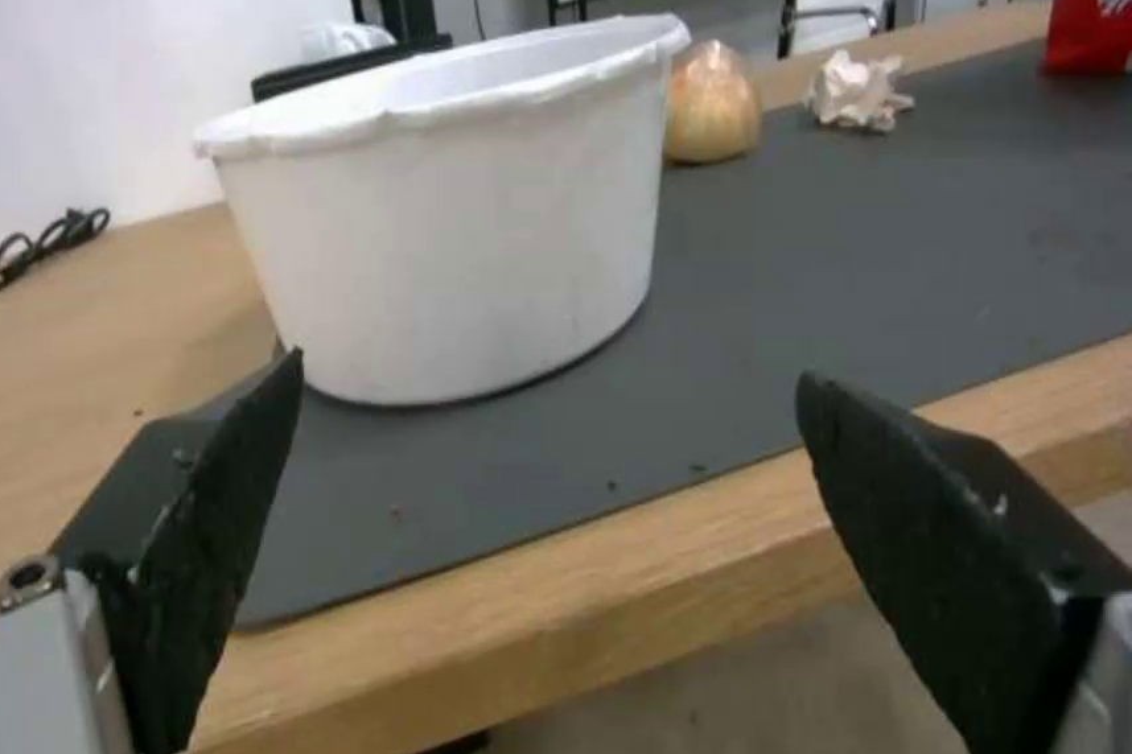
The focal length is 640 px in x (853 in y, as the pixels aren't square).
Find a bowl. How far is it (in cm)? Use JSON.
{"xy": [459, 217], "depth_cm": 22.0}
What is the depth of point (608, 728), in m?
1.12
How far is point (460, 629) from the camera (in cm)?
17.7
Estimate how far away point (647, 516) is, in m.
0.20
